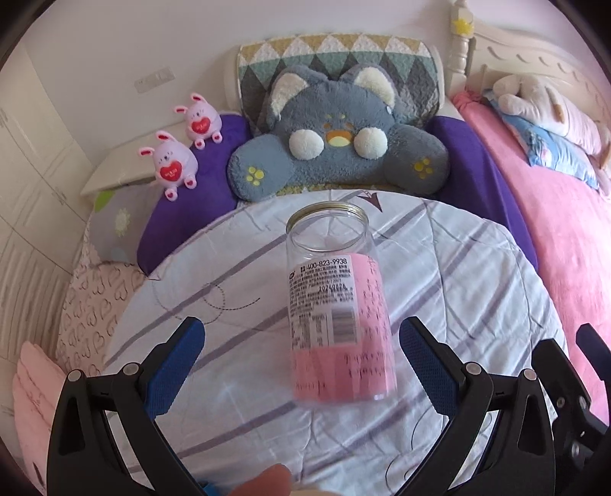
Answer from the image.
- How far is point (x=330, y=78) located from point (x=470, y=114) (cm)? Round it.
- 52 cm.
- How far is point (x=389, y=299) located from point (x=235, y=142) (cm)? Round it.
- 64 cm.
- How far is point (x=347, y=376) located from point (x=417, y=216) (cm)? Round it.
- 18 cm.
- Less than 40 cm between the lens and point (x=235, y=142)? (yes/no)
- No.
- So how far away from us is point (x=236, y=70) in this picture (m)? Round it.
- 0.60 m.
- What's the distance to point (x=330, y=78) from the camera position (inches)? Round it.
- 23 in.
